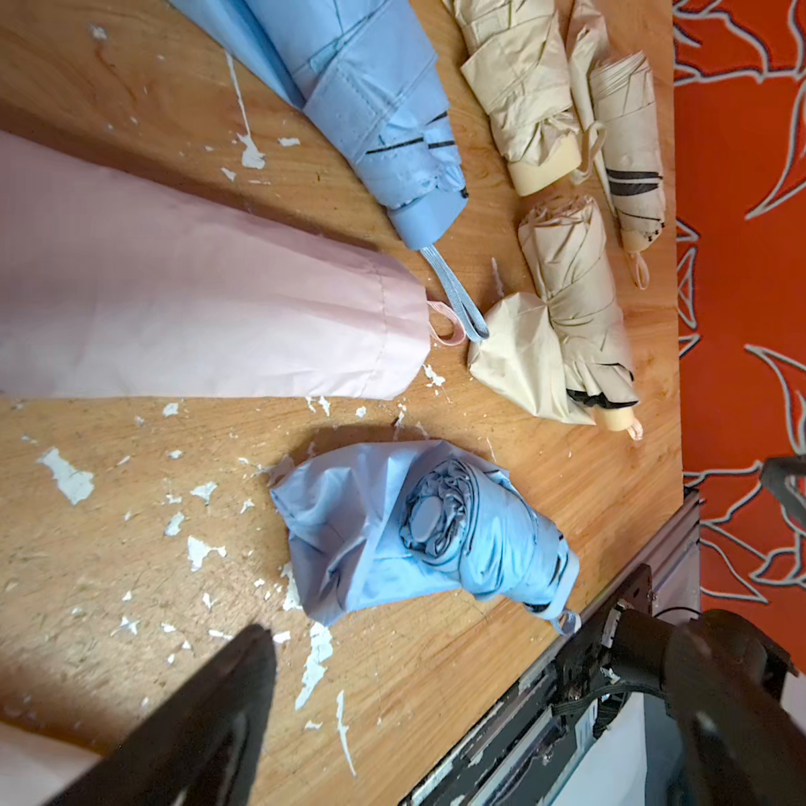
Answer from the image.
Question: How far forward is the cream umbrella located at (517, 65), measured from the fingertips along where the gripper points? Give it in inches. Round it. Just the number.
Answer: 11

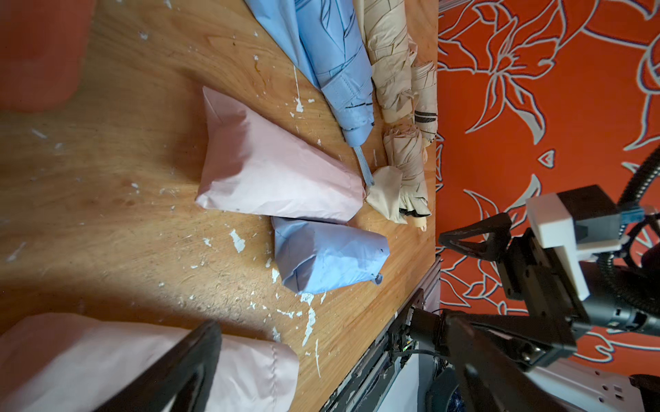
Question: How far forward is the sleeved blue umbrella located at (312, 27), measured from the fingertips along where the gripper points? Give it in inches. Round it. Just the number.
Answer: 8

